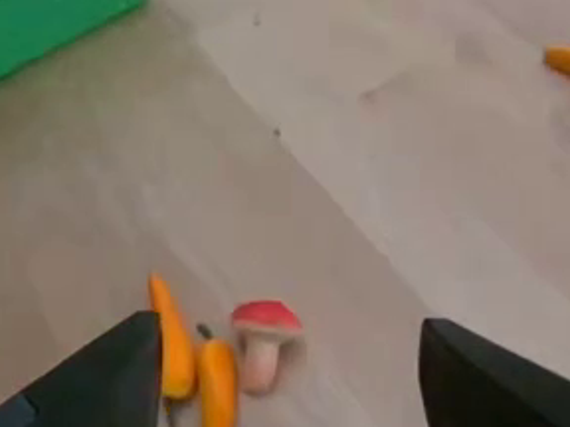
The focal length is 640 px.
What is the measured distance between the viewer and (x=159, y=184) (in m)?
0.32

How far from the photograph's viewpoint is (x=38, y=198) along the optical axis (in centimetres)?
31.8

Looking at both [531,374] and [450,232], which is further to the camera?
[450,232]

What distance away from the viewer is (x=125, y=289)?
0.937 ft

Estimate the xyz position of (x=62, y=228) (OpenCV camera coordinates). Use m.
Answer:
(-0.109, 0.007, 0.307)

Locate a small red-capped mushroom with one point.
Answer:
(264, 341)

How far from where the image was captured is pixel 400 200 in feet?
0.99

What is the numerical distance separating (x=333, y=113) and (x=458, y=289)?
0.11m

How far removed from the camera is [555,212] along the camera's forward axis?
0.29 m

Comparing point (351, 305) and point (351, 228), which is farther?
point (351, 228)

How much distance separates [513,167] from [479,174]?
0.053 feet

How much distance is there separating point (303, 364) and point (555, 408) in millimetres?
192

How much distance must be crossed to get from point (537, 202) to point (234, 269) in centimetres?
13.9

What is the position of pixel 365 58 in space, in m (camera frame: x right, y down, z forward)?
(0.043, -0.084, 0.354)

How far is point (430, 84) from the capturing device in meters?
0.34

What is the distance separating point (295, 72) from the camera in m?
0.35

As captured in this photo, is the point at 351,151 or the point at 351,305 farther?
the point at 351,151

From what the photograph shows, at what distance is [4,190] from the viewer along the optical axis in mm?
323
